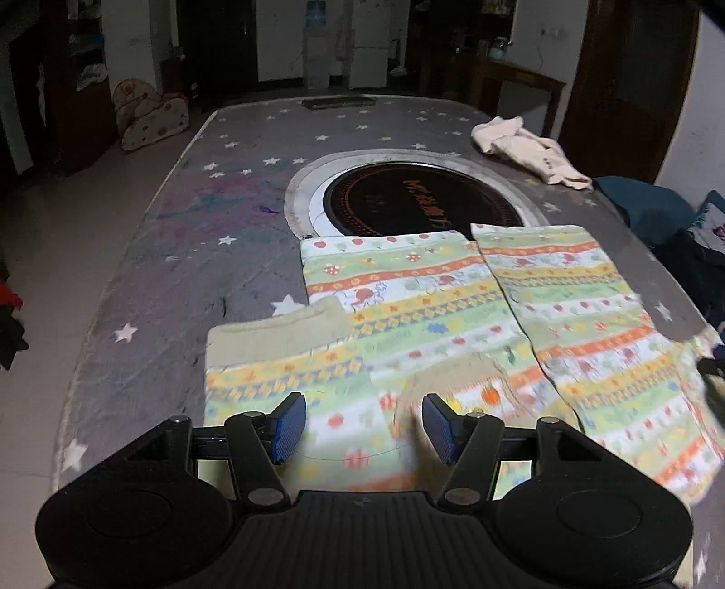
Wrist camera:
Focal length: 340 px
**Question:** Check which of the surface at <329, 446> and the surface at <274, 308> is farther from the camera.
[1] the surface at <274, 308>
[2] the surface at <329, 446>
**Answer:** [1]

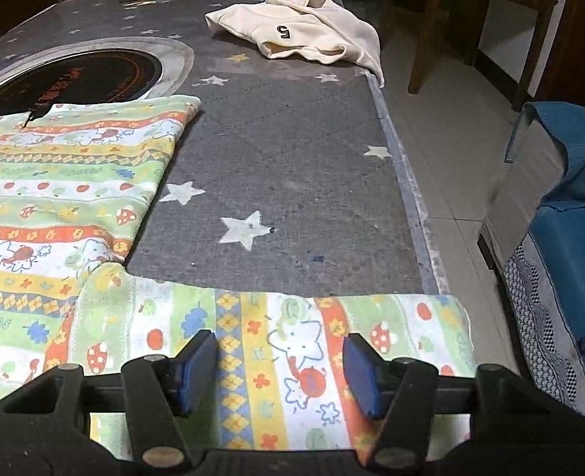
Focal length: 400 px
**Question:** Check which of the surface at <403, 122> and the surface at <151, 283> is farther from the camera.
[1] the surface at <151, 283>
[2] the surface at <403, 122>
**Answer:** [2]

